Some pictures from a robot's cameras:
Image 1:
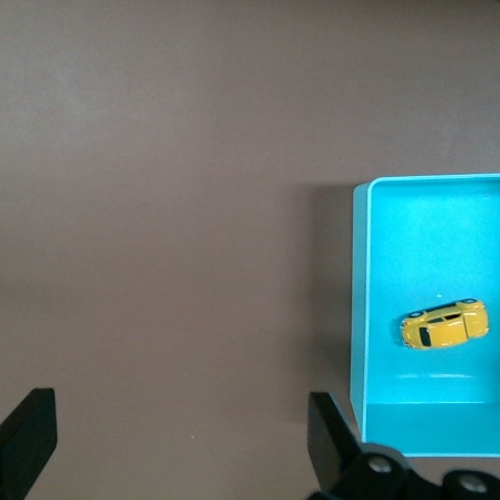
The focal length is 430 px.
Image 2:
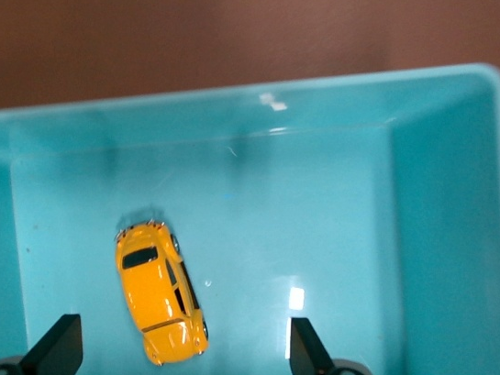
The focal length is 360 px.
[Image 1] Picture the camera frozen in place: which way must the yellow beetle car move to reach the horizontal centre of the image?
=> left
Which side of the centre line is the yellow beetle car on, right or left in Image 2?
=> left
